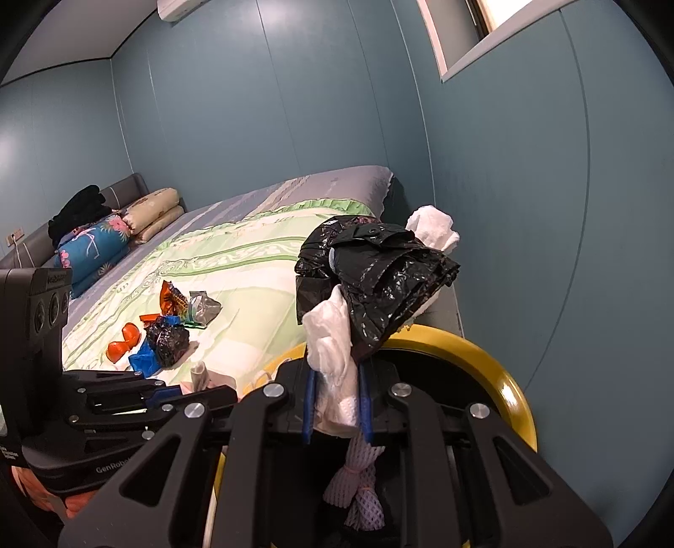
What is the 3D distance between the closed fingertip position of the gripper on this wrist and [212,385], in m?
0.091

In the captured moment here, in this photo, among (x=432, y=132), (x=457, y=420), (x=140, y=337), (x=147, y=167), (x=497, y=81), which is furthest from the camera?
(x=147, y=167)

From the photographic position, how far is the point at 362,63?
117.1 cm

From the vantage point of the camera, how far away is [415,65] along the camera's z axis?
1.029 m

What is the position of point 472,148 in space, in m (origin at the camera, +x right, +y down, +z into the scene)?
(0.331, -0.303, 0.513)

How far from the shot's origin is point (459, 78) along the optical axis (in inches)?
16.88

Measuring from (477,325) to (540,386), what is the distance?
1.443 ft

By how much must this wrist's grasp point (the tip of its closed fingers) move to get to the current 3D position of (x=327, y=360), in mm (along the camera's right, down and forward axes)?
(-4, -6, -43)

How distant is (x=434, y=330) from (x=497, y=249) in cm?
32.1

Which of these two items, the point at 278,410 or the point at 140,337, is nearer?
the point at 278,410

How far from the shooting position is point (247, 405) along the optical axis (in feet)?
0.230

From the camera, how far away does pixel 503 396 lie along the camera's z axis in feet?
0.542

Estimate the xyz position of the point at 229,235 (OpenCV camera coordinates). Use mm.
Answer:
(-347, -126, 793)

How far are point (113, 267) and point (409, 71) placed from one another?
7.557ft

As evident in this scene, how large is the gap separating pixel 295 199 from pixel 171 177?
161.0 centimetres

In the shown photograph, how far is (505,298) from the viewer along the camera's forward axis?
409mm

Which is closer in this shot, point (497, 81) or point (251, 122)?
point (497, 81)

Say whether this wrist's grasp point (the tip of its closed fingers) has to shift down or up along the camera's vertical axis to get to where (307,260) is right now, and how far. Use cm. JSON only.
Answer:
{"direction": "up", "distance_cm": 4.4}

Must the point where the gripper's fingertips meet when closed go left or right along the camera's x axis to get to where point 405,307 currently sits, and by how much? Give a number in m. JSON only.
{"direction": "right", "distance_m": 0.023}

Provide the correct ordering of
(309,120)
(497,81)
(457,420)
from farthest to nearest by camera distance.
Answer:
(309,120)
(497,81)
(457,420)

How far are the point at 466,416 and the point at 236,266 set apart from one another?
0.566m

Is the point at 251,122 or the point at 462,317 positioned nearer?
the point at 462,317

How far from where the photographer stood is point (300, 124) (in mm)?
1483

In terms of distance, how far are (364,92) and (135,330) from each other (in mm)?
1605

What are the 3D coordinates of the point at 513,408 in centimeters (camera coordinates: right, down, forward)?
(14.4, 10.8, 15.1)

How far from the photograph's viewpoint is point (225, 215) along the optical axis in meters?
1.360

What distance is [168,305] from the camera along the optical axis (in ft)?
1.408
